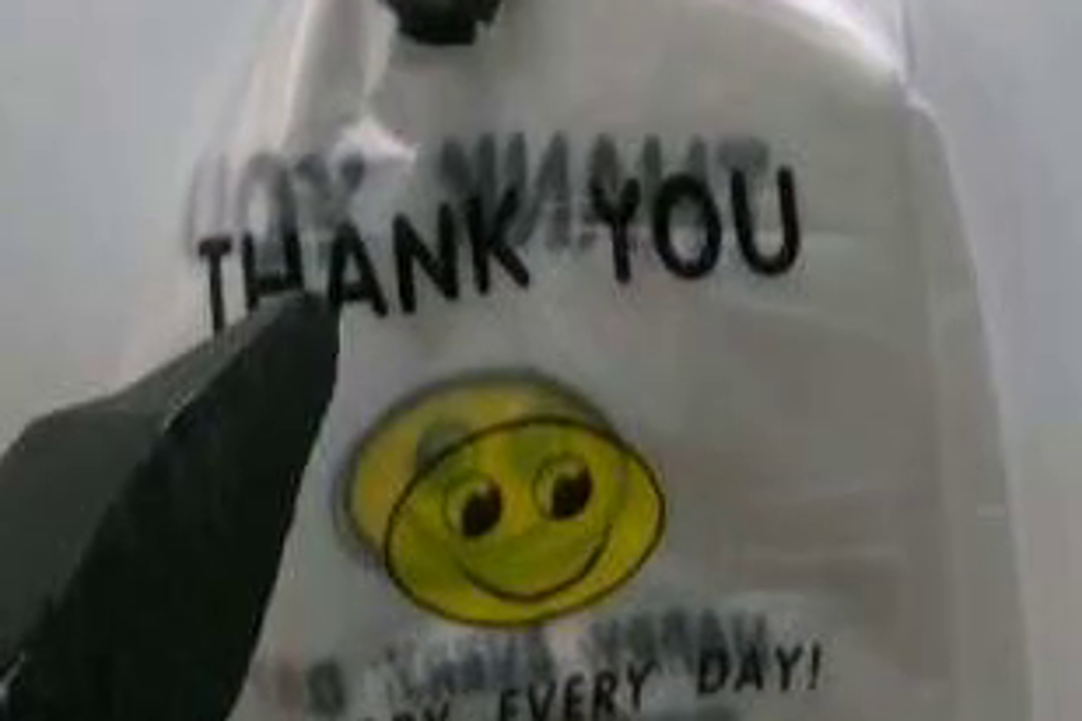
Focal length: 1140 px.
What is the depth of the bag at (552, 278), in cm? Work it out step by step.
Physical size ≈ 29.6 cm
Endpoints: (168, 303), (965, 252)
Apparent size = sqrt((965 - 168)^2 + (303 - 252)^2) = 799 px
Distance from the camera = focal length * physical size / apparent size = 1140 * 29.6 / 799 = 42.2 cm
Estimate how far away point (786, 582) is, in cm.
43.6
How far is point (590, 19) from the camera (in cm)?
40.2
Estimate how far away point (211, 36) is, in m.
0.456
